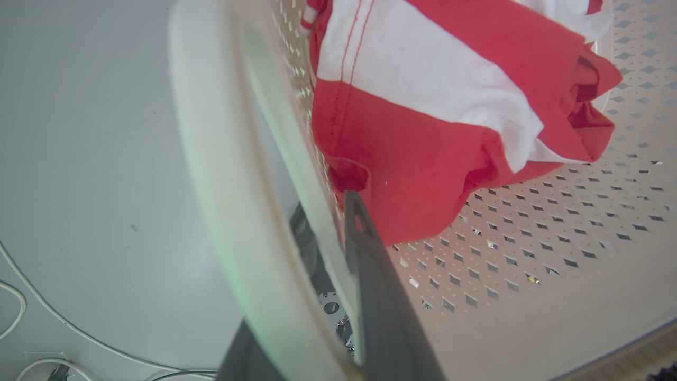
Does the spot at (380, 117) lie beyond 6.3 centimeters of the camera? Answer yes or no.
Yes.
